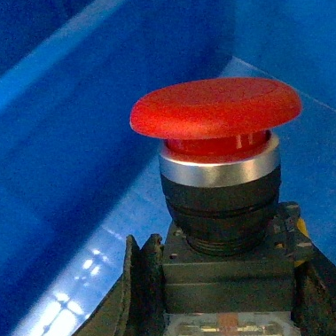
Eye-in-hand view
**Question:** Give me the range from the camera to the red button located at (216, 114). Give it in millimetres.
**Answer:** 68 mm

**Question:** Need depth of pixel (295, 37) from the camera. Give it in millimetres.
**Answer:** 329 mm

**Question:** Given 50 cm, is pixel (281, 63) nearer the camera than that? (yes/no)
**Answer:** yes

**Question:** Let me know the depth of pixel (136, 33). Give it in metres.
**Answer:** 0.244 m

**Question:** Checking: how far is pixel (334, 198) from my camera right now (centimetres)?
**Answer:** 32.2 cm

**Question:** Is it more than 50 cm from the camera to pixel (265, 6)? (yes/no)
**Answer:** no

